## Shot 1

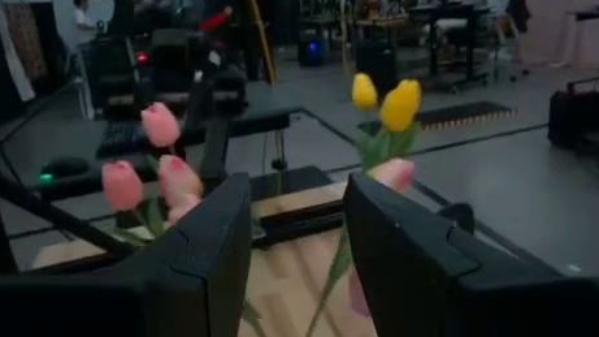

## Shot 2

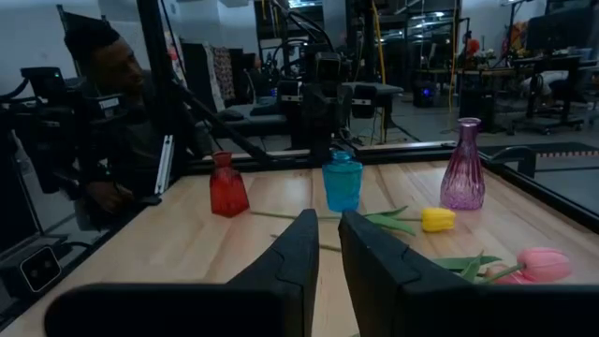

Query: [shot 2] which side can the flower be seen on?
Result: Right.
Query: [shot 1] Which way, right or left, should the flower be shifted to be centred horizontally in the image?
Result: Right.
